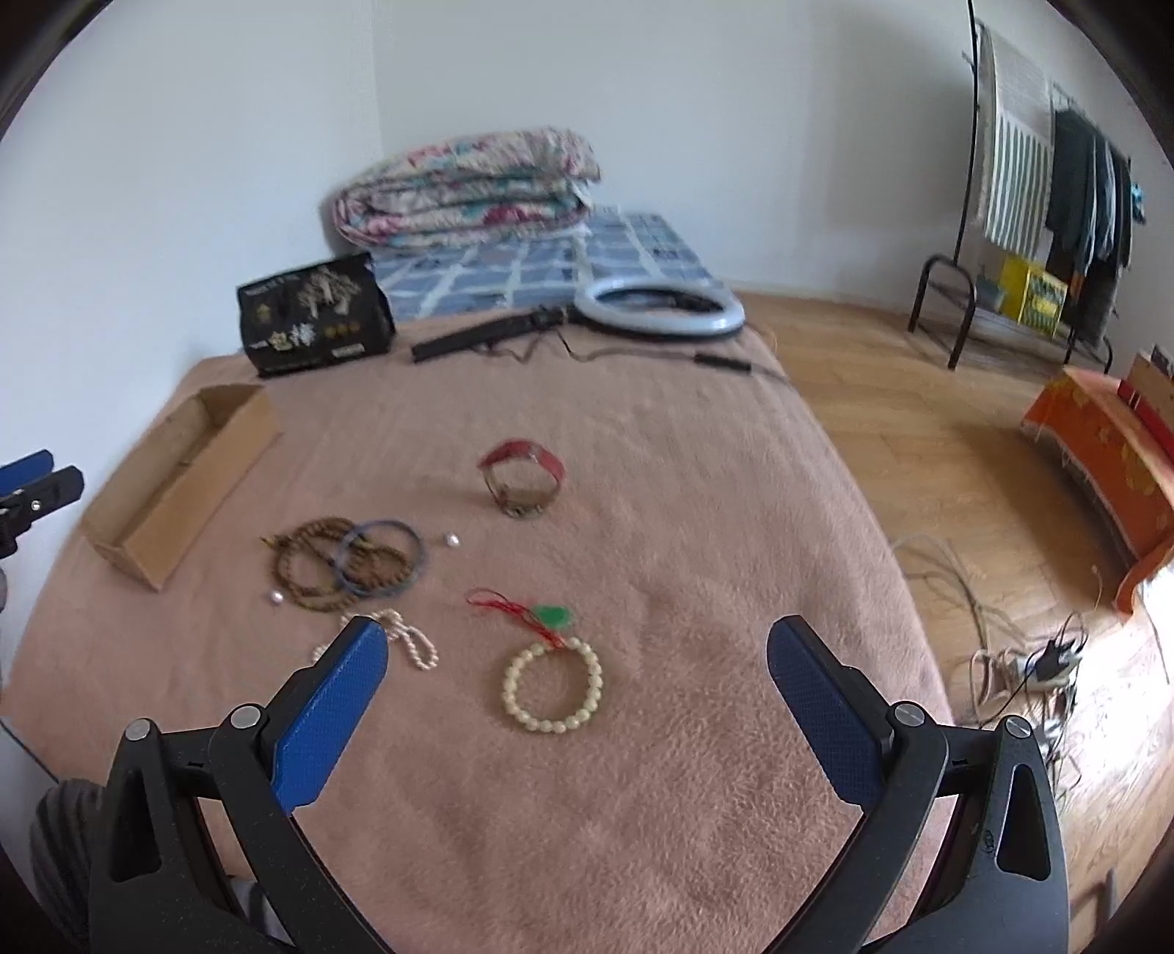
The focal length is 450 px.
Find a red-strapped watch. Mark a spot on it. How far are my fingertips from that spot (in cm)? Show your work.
Where the fingertips would meet: pixel (581, 612), depth ≈ 12.9 cm
Red-strapped watch: pixel (532, 498), depth ≈ 34.0 cm
Ahead = object depth − fingertip depth = 34.0 − 12.9 = 21.1 cm
Right of the fingertips ≈ -3.6 cm
Down from the fingertips ≈ -2.8 cm
Straight-line distance = √(ahead² + right² + down²) = √(21.1² + (-3.6)² + (-2.8)²) = 21.6 cm
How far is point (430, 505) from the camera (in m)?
0.35
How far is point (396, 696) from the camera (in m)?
0.23
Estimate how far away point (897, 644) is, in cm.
23.9
